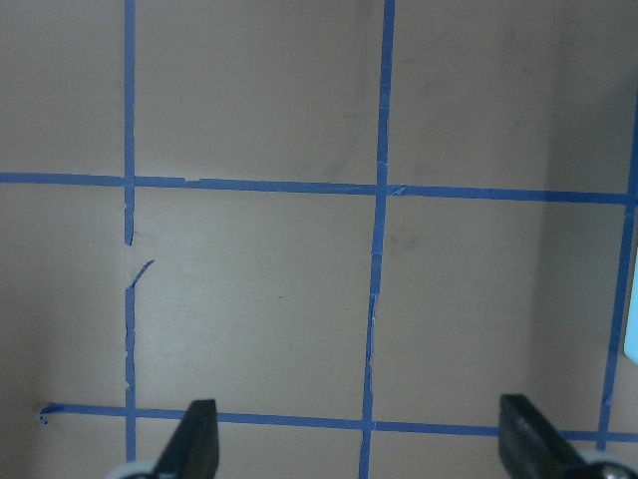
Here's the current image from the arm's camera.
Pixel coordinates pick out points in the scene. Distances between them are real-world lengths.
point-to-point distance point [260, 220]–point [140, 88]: 17 centimetres.
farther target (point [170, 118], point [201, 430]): Point [170, 118].
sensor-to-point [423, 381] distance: 47 centimetres.
